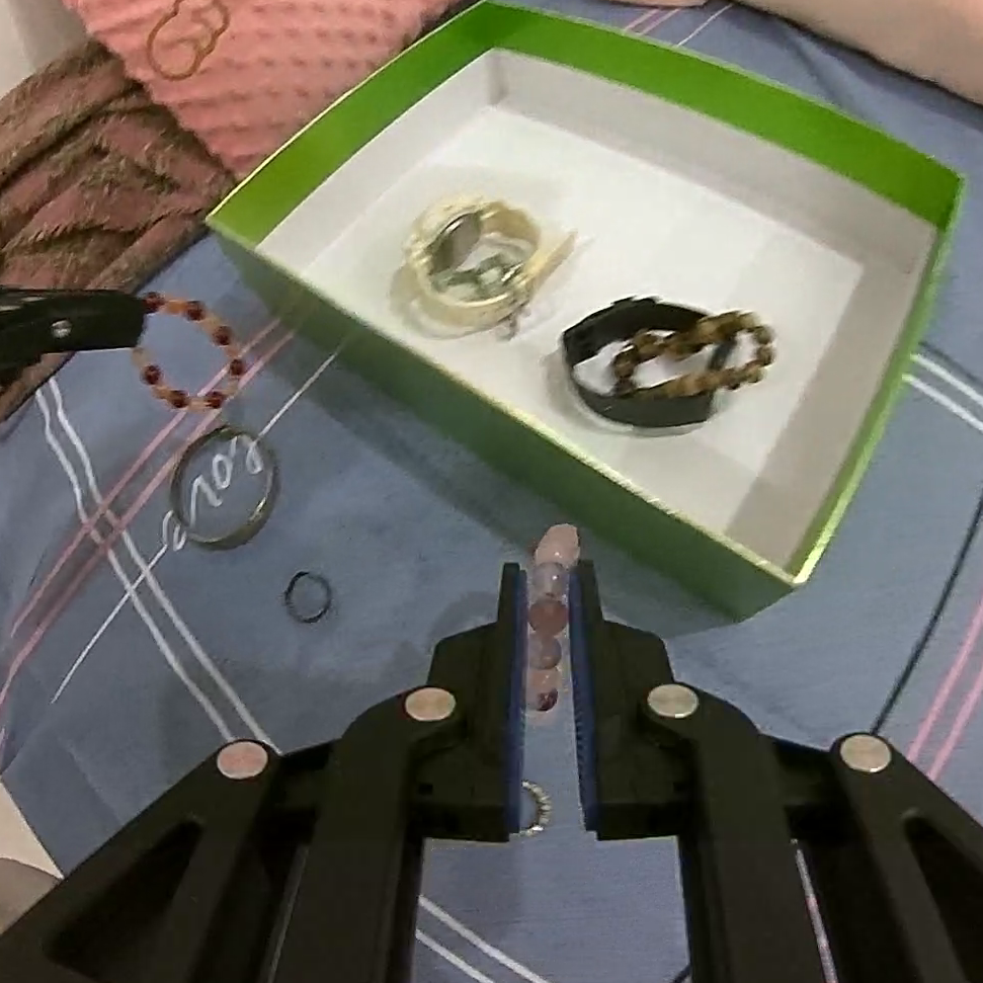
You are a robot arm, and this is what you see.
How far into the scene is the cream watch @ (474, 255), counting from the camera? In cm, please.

29.5 cm.

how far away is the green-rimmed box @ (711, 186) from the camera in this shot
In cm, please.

30.7 cm.

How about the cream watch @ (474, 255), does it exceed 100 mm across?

No.

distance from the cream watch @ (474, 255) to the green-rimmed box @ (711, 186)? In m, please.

0.130 m.

